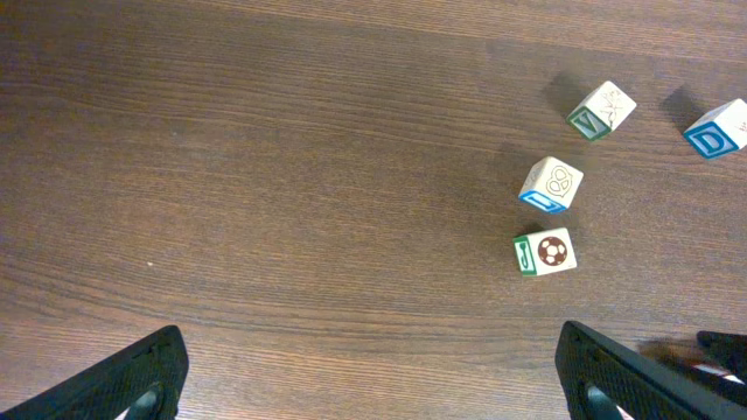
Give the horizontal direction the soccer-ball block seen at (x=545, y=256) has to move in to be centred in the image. left
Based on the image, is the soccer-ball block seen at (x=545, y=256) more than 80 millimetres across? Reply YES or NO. NO
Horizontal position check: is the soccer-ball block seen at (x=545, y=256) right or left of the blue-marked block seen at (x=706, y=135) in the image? left
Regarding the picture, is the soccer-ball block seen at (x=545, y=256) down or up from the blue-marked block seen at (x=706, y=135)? down
